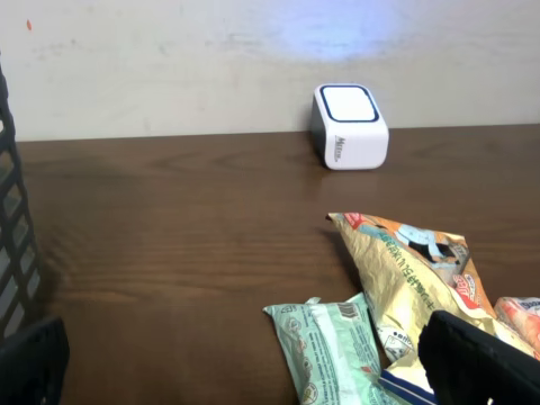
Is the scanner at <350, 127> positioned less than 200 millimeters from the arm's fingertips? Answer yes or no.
no
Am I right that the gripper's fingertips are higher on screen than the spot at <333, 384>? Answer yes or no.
yes
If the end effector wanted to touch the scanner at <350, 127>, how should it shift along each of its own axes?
138 millimeters right, then 48 millimeters down, then 396 millimeters forward
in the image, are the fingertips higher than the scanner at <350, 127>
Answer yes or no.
no
